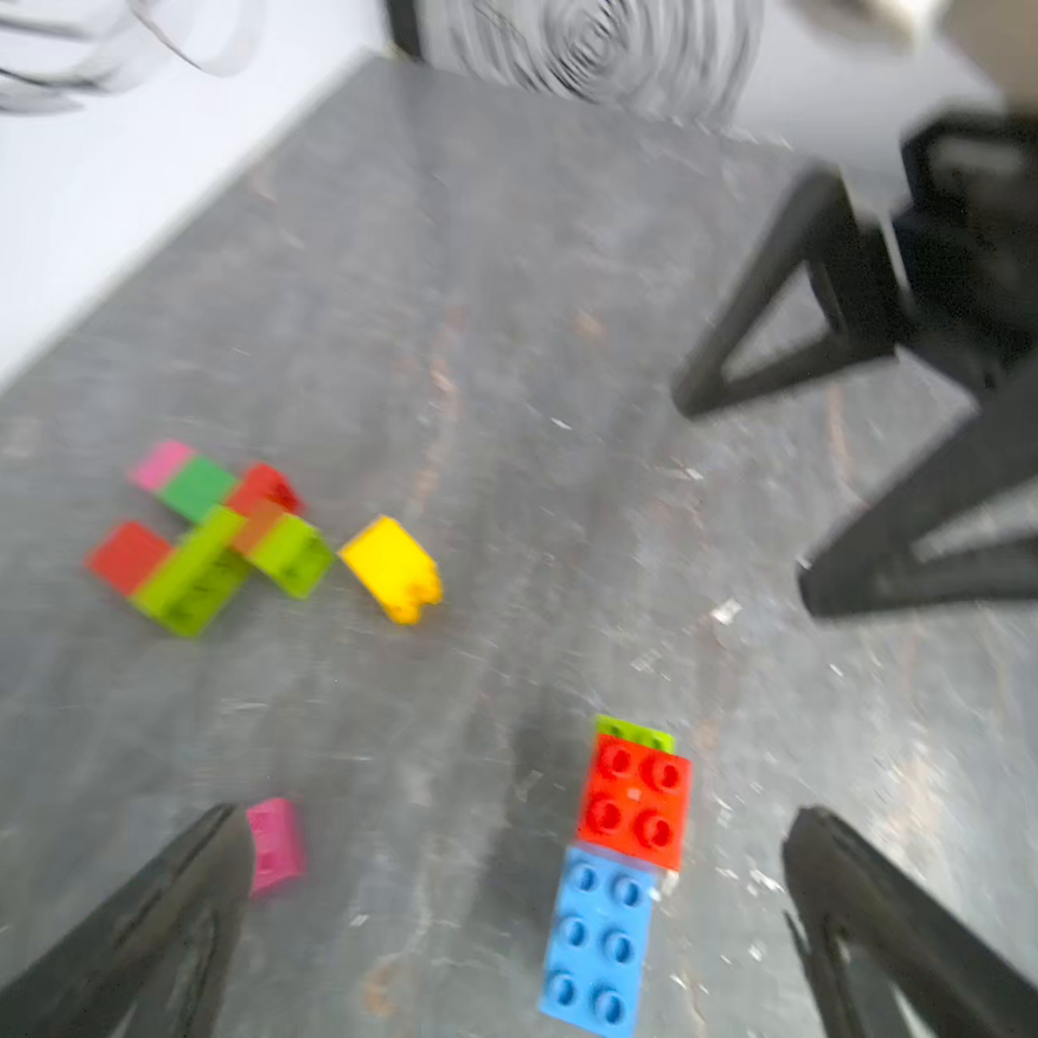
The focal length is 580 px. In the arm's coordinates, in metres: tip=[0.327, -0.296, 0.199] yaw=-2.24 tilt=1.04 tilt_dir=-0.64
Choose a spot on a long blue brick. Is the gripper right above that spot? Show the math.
Long blue brick: at (597, 943)
Spot straight below the gripper: (541, 894)
Error right in the image ≈ 0.020 m
Error up in the image ≈ -0.016 m
Image right, in the arm's axes = (cos(yaw), sin(yaw)) = (cos(-2.24), sin(-2.24)) = (-0.620, -0.784)
Image up, in the arm's axes = (-sin(yaw), cos(yaw)) = (0.784, -0.620)
Move = error right * image right + error up * image up = 0.020 * (-0.620, -0.784) + (-0.016) * (0.784, -0.620) = (-0.025, -0.006) m
Goal = tip + move = (0.327, -0.296) + (-0.025, -0.006) = (0.302, -0.302) m
Length of the move = sqrt((-0.025)^2 + (-0.006)^2) = 0.026 m
Lined up (within 0.02 m)? 0.026 >= 0.02, so no
